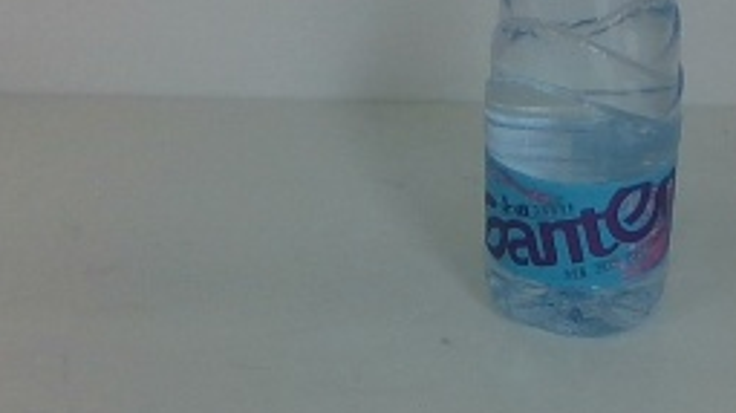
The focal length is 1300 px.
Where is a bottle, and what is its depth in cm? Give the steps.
Position in the image: (581, 99)
Edge pixels: (492, 72), (679, 72)
Size in the image = 679 - 492 = 187 px
Real size ≈ 6.1 cm
Depth = focal length × real size / size in the image = 1300 × 6.1 / 187 = 42.4 cm
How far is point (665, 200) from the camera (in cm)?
44.3
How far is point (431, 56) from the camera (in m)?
0.638
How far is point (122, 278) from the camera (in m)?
0.496
